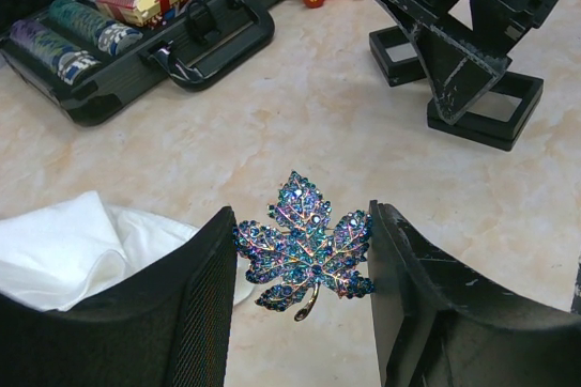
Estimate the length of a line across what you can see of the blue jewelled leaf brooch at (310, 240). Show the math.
Physical span ≈ 3.7 cm
Edges: (251, 263), (370, 218)
Apparent span = √((370 - 251)² + (263 - 218)²) = 127 px
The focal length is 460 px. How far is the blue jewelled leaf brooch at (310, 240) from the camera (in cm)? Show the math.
Distance from the camera = focal length · physical span / apparent span = 460 · 3.7 / 127 = 13.4 cm
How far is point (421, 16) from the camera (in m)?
0.29
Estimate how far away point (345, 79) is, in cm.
45.2
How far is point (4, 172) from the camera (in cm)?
46.1
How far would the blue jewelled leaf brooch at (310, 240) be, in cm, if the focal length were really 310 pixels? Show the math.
Distance from the camera = focal length · physical span / apparent span = 310 · 3.7 / 127 = 9.0 cm
